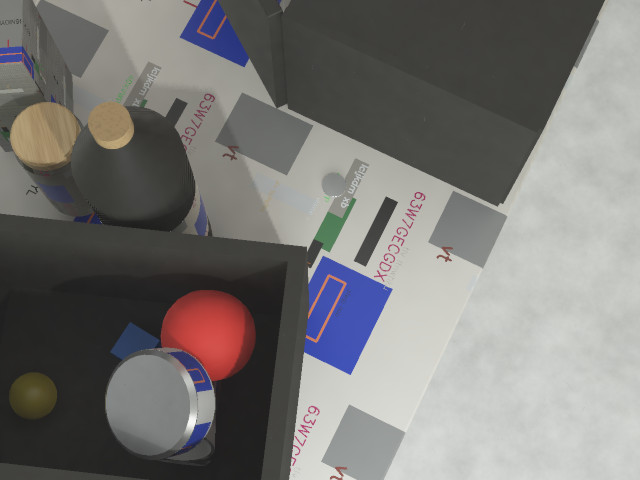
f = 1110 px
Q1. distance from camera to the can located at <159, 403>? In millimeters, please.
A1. approximately 845 mm

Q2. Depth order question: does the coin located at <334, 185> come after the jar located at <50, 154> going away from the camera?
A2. yep

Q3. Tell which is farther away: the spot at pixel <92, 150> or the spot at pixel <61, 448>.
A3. the spot at pixel <61, 448>

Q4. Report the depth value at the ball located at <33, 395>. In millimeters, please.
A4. approximately 994 mm

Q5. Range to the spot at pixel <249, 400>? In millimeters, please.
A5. approximately 1035 mm

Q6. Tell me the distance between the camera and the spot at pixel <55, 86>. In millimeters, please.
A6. approximately 1034 mm

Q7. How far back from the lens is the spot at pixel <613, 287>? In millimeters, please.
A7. approximately 1693 mm

